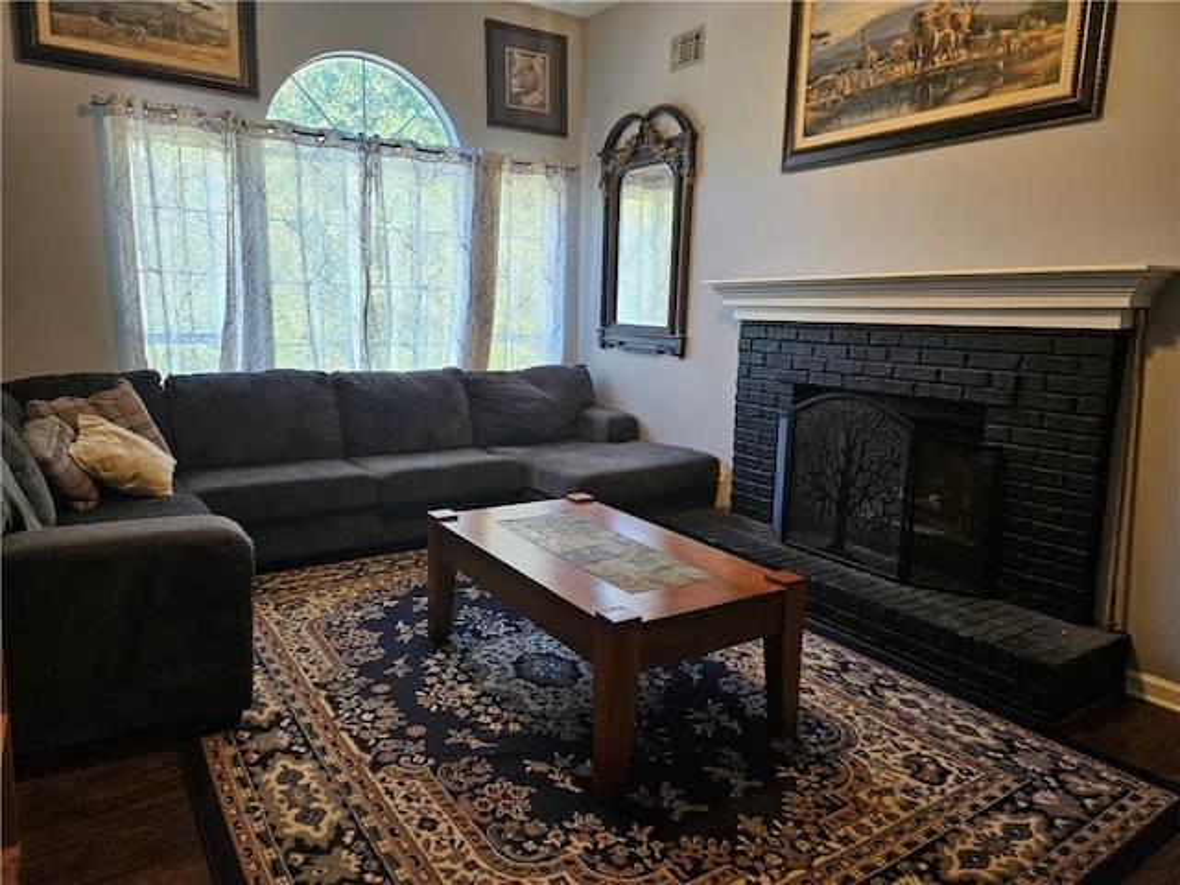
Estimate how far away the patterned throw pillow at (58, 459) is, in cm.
281.8
